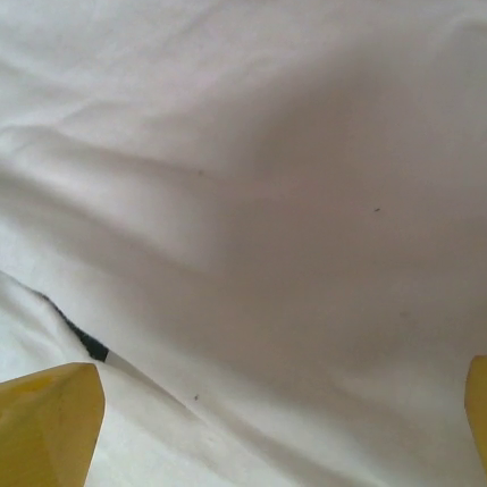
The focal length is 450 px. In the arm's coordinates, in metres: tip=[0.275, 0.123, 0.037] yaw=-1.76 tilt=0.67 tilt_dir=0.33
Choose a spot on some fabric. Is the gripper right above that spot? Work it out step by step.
Fabric: pixel (309, 181)
Spot straight below the gripper: (317, 360)
Offset right in the picture ~ -0.001 m
Offset up in the picture ~ 0.047 m
Picture right, in the arm's axes = (cos(yaw), sin(yaw)) = (cos(-1.76), sin(-1.76)) = (-0.188, -0.982)
Picture up, in the arm's axes = (-sin(yaw), cos(yaw)) = (0.982, -0.188)
Move = offset right * picture right + offset up * picture up = -0.001 * (-0.188, -0.982) + 0.047 * (0.982, -0.188) = (0.046, -0.008) m
Target = tip + move = (0.275, 0.123) + (0.046, -0.008) = (0.321, 0.115) m
Length of the move = sqrt(0.046**2 + (-0.008)**2) = 0.047 m
Lined up (within 0.02 m)? 0.047 >= 0.02, so no
